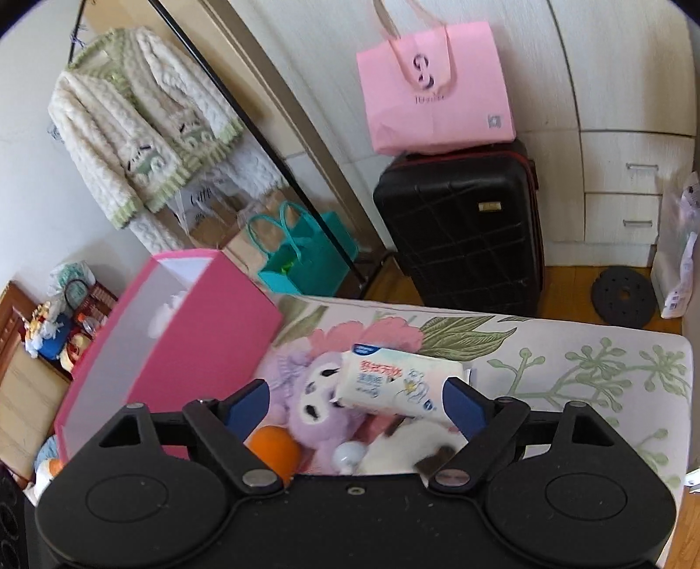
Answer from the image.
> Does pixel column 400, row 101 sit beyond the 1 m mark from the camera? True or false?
false
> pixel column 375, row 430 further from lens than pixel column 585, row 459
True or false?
true
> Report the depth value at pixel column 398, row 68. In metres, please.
About 0.537 m.
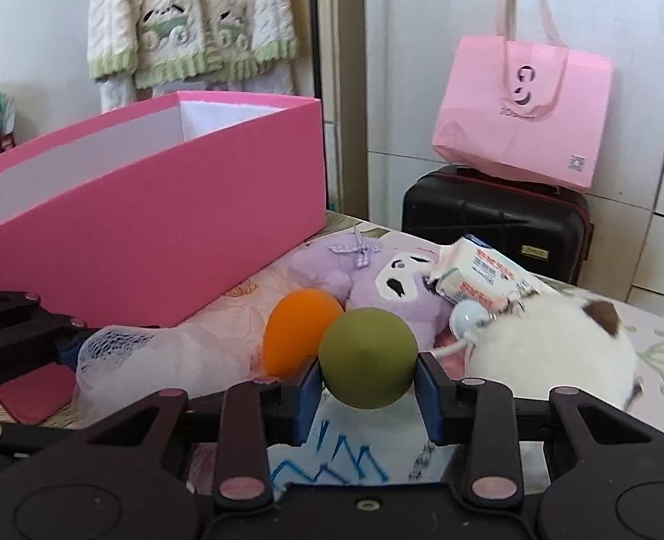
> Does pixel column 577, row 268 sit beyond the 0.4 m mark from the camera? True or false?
true
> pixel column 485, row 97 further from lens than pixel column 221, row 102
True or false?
true
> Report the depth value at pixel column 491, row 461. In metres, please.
About 0.063 m.
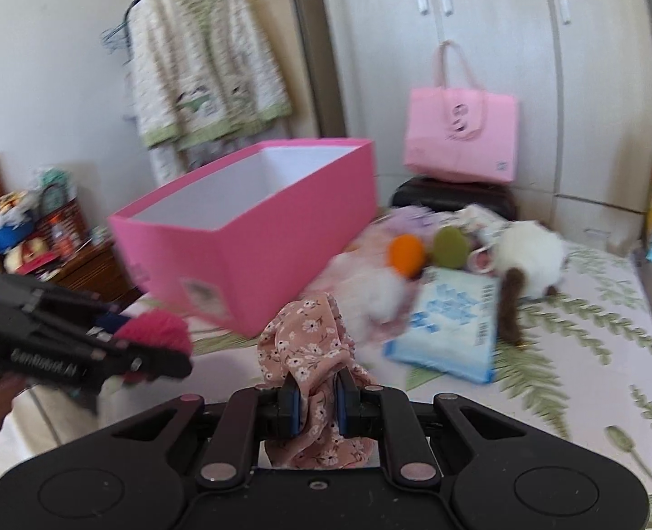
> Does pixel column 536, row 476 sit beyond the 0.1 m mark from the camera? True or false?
false
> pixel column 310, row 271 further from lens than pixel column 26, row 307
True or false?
true
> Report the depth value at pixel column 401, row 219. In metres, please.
About 0.367 m.
